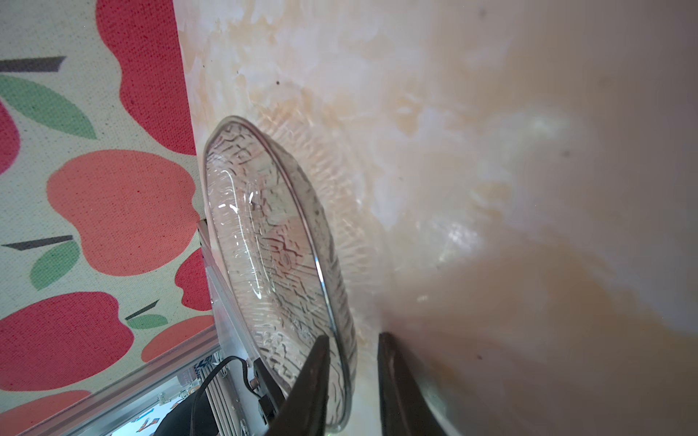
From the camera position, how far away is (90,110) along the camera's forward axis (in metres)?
0.240

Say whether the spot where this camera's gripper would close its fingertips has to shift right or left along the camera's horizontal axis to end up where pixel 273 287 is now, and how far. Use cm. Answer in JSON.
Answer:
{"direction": "left", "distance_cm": 5.3}

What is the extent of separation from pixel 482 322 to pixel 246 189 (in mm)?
140

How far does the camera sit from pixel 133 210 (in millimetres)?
312

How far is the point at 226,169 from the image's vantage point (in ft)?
0.527

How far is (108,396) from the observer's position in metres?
0.424

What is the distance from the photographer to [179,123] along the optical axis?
0.294 metres

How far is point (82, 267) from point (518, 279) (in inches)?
18.05

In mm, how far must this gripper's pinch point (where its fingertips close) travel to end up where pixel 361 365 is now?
27

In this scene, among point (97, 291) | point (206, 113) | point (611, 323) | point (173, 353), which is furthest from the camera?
point (173, 353)

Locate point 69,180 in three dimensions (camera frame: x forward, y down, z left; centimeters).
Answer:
(25.7, -2.8, 29.8)

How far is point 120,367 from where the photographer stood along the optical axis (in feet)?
1.413

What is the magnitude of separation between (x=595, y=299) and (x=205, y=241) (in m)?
0.416

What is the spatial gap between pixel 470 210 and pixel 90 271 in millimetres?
456

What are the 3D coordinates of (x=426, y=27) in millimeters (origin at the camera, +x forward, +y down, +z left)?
(56, -39, -17)

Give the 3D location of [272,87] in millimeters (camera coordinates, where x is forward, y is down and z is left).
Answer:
(112, -52, 37)

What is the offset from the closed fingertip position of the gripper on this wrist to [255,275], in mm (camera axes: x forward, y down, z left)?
(85, -5, 71)

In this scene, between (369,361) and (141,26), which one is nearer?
(369,361)

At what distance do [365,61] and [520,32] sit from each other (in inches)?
1.53

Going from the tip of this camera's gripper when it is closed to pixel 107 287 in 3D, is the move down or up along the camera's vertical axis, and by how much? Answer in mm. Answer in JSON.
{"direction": "down", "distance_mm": 53}

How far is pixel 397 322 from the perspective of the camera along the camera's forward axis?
8.7 centimetres

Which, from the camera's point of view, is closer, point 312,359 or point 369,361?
point 312,359

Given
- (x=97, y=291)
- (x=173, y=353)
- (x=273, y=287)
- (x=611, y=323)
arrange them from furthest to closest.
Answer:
(x=173, y=353) → (x=97, y=291) → (x=273, y=287) → (x=611, y=323)

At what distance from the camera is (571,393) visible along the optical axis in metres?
0.052

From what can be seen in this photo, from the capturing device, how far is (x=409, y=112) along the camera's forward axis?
0.210 ft

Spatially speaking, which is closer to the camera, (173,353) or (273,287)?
(273,287)

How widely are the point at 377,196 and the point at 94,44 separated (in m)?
0.309
